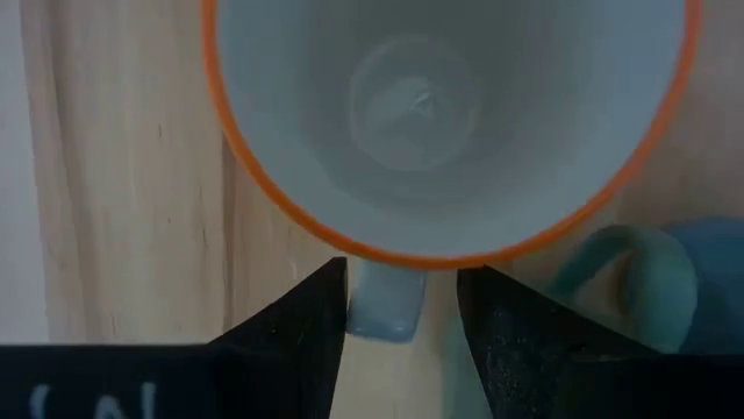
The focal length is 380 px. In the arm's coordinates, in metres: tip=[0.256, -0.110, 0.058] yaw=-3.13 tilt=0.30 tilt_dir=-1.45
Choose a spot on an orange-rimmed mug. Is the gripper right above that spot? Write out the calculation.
Orange-rimmed mug: pixel (443, 123)
Spot straight below the gripper: (402, 246)
Offset right in the image ~ 0.013 m
Offset up in the image ~ 0.048 m
Image right, in the arm's axes = (cos(yaw), sin(yaw)) = (cos(-3.13), sin(-3.13)) = (-1.000, -0.012)
Image up, in the arm's axes = (-sin(yaw), cos(yaw)) = (0.012, -1.000)
Move = offset right * image right + offset up * image up = 0.013 * (-1.000, -0.012) + 0.048 * (0.012, -1.000) = (-0.012, -0.048) m
New position = tip + move = (0.256, -0.110) + (-0.012, -0.048) = (0.244, -0.158) m
Length of the move = sqrt((-0.012)**2 + (-0.048)**2) = 0.049 m
Lined up (within 0.02 m)? 0.049 >= 0.02, so no
